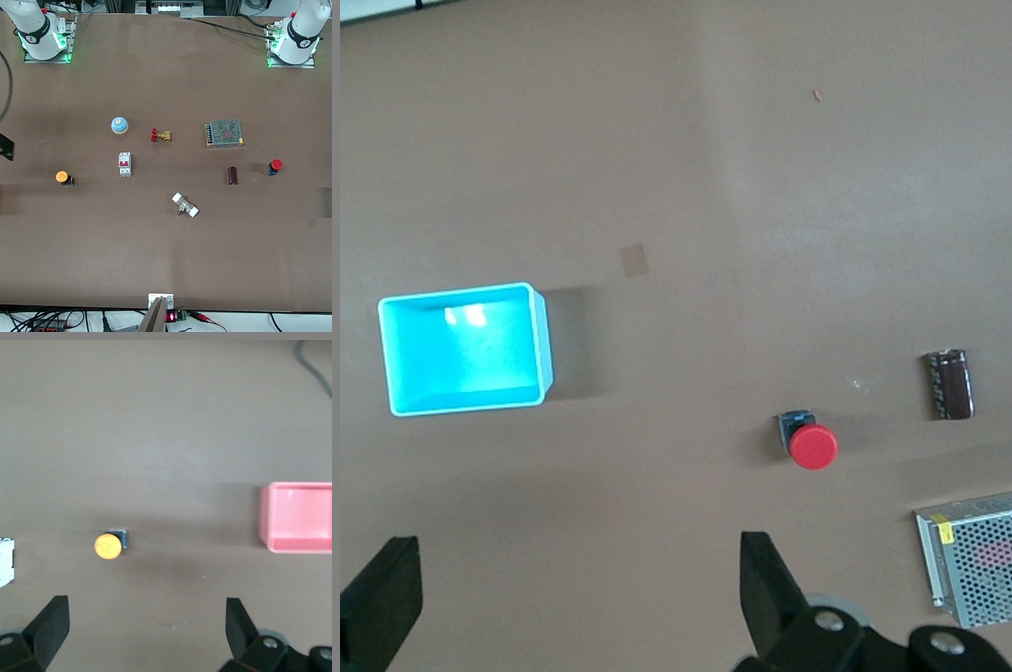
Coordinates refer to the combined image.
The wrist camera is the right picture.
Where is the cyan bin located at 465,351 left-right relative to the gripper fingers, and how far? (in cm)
Left by 14.6 cm.
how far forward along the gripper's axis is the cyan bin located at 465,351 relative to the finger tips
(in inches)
15.5 in.
